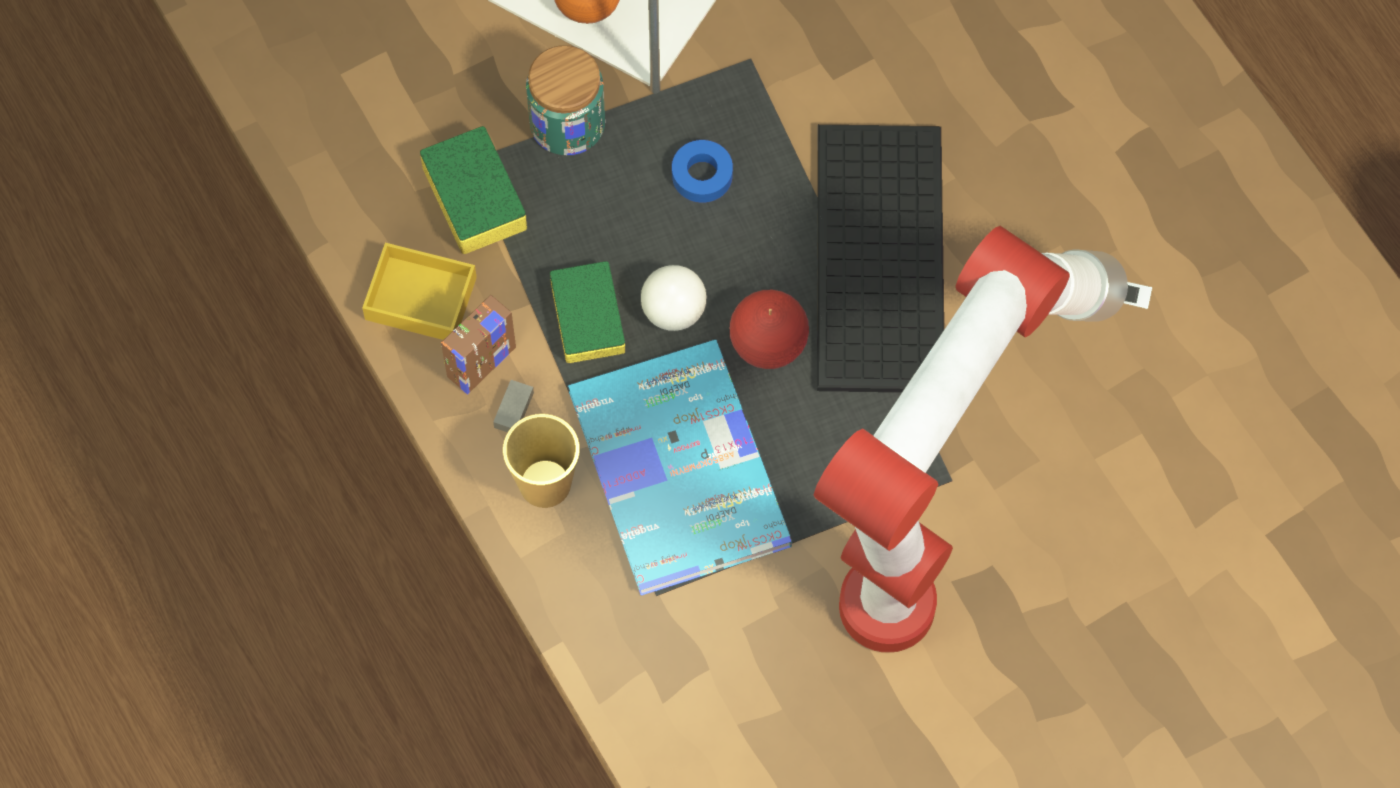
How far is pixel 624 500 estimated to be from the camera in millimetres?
3077

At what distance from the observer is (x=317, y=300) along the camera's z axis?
4039 mm

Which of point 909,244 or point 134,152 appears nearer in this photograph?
point 909,244

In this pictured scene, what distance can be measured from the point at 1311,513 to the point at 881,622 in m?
0.455

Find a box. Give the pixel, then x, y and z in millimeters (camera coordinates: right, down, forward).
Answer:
(479, 344), at (-219, -49, 3070)

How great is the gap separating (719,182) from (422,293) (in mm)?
329

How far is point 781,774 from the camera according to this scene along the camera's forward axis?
2.986m

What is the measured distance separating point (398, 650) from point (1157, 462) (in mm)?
1143

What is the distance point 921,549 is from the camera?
2848mm

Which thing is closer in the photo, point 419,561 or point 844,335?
point 844,335

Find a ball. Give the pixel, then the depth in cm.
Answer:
(673,297), 311.2 cm

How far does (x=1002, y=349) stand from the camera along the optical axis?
278.0cm

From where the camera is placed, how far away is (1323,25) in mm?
4204

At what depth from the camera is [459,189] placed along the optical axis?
3187 mm

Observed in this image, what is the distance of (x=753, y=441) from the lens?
310.2 centimetres

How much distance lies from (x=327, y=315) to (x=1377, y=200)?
1.396 metres

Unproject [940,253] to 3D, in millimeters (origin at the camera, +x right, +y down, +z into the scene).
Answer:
(248, -145, 3187)

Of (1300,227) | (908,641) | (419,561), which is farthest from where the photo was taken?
(419,561)

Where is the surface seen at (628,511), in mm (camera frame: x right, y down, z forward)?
(-71, 117, 3072)
